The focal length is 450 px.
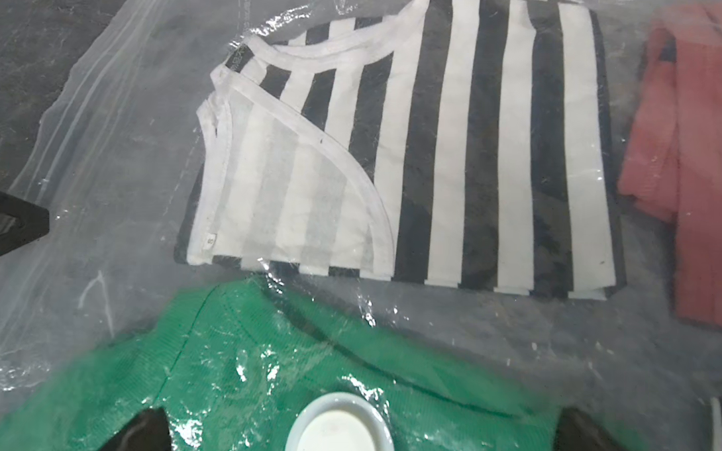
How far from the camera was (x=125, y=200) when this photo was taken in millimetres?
318

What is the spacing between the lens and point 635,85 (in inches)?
10.87

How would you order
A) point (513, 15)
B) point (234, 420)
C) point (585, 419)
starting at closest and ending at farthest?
point (585, 419) → point (234, 420) → point (513, 15)

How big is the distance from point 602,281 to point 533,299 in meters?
0.038

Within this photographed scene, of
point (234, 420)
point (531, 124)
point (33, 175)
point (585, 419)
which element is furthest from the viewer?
point (33, 175)

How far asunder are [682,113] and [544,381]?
0.176 meters

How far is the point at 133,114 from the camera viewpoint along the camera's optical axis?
1.125 ft

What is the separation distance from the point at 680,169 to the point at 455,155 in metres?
0.130

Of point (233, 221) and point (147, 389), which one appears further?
point (233, 221)

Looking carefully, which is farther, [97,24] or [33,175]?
[97,24]

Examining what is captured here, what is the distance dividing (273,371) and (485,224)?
0.142 m

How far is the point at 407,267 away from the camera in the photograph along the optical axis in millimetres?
267

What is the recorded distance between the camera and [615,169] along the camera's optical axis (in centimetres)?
26.2

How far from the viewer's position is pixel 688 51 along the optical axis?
0.277 m

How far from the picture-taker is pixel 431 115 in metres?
0.296

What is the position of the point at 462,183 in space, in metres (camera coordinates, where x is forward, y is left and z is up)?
(0.277, -0.064, 0.026)

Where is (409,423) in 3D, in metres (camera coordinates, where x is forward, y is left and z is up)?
(0.227, -0.024, -0.088)

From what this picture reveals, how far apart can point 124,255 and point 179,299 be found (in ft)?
0.231

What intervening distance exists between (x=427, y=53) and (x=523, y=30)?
7.0 centimetres

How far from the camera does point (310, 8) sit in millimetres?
348

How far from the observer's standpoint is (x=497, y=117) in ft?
0.941

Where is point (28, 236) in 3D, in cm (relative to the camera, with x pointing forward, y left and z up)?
(26.9, 19.6, -0.4)

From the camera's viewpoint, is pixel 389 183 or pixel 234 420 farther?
pixel 389 183
